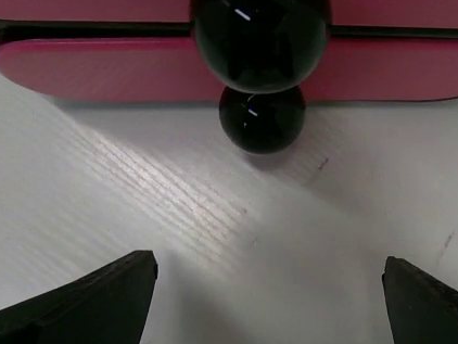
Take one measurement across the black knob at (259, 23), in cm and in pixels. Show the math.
Physical span ≈ 2.9 cm
Opposite edges: (193, 23), (328, 23)
Span in the image = 328 − 193 = 135 px
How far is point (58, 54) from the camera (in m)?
0.124
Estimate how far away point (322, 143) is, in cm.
18.4
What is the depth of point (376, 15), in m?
0.110
